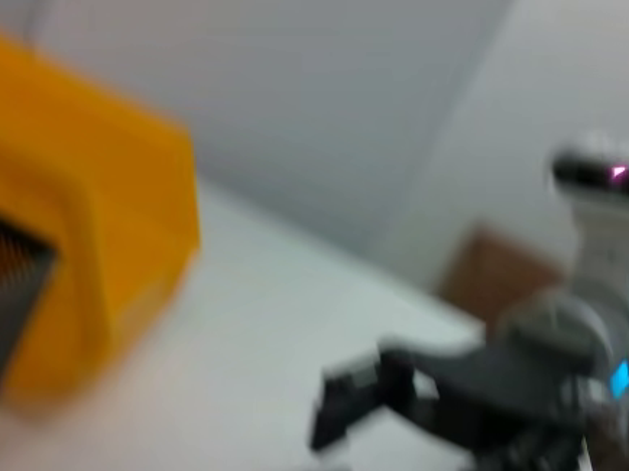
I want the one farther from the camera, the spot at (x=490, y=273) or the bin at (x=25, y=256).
The spot at (x=490, y=273).
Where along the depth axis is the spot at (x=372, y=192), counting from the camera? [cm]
92 cm.
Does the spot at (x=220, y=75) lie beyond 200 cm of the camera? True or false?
False.
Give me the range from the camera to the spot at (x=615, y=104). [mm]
1845 mm.
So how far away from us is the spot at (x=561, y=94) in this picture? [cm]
187 cm.
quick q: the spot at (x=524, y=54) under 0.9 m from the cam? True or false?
False.
